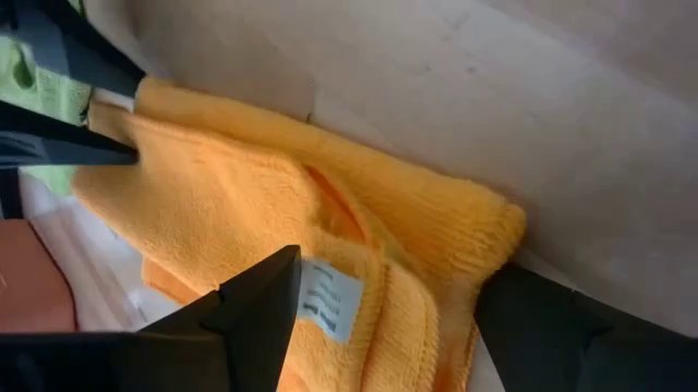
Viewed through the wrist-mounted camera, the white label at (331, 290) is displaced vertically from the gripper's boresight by 0.008 m down.
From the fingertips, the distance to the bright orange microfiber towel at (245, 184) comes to 0.061 m.
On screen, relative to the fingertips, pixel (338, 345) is lower.
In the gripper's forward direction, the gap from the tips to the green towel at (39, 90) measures 0.142 m.
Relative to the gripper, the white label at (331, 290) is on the left.
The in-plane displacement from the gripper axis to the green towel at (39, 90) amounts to 0.215 m left and 0.044 m up.
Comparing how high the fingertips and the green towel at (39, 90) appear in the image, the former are lower.
